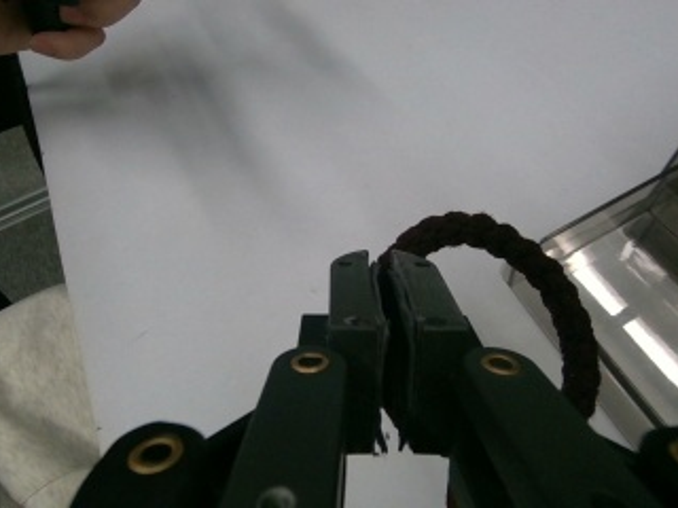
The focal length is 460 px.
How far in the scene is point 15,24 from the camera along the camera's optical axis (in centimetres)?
27.0

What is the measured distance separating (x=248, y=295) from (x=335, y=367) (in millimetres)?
172

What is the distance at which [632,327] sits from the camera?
0.651 feet

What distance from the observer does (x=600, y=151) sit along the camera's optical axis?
0.250 metres

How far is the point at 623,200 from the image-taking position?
0.212 m

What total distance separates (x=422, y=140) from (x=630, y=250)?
122mm

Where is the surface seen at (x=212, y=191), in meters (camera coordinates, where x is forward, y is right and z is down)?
(0.273, -0.075, -0.037)

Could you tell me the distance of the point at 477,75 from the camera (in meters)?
0.295

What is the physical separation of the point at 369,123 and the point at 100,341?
195 mm

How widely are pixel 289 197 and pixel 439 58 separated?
145 mm

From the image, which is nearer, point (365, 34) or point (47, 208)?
point (365, 34)

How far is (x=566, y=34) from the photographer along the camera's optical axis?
304 millimetres

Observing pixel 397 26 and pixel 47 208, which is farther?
pixel 47 208

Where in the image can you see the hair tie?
[543,267]

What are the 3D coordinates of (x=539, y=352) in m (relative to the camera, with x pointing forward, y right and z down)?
(0.199, 0.086, 0.042)

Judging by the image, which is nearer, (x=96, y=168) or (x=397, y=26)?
(x=96, y=168)

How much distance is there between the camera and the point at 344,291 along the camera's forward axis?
0.088 meters

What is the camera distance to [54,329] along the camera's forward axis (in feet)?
1.085
